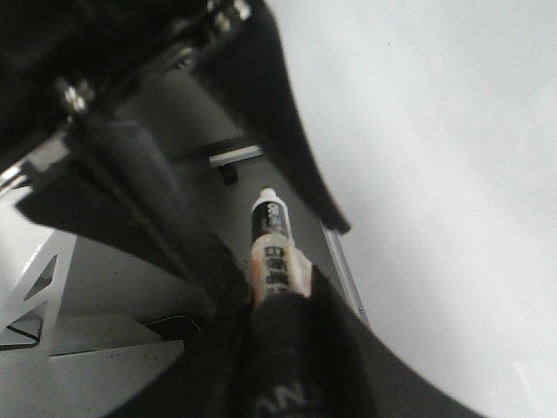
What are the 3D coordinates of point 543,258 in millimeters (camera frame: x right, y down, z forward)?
(176, 39, 285)

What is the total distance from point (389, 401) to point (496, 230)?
28.6cm

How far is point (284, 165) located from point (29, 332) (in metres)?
0.489

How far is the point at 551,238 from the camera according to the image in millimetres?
282

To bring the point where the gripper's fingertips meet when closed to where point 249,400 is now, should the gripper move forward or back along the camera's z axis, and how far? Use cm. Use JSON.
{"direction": "back", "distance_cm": 5.1}

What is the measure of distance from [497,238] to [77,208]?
284 millimetres

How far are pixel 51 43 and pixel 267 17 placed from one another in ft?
0.167

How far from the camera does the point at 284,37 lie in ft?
1.718

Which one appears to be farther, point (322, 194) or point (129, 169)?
point (322, 194)

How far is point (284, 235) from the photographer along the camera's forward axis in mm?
138

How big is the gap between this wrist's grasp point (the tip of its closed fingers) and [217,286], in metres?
0.034

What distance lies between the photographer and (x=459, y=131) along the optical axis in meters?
0.335

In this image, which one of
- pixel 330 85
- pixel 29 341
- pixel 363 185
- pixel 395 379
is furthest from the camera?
pixel 29 341

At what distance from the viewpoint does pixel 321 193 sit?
141 mm

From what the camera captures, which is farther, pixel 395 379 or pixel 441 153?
pixel 441 153

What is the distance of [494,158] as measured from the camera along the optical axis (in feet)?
1.027

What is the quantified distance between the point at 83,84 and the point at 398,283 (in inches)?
13.26

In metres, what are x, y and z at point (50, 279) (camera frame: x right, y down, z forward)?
(-0.238, 0.085, 0.457)

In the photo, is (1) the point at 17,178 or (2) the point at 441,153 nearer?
(1) the point at 17,178

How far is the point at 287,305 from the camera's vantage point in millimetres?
97

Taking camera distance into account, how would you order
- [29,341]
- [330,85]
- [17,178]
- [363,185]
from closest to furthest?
[17,178], [363,185], [330,85], [29,341]

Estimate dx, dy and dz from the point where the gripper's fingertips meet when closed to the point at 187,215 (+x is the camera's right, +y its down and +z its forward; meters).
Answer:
(-0.030, -0.027, 0.013)

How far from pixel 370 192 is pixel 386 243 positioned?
0.168ft

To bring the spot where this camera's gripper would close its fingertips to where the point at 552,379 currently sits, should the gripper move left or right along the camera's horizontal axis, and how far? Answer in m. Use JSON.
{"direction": "right", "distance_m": 0.172}

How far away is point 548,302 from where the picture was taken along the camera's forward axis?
0.917 ft

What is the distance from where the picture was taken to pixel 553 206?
0.926ft

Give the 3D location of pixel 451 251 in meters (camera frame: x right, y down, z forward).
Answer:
(0.138, 0.041, 0.339)
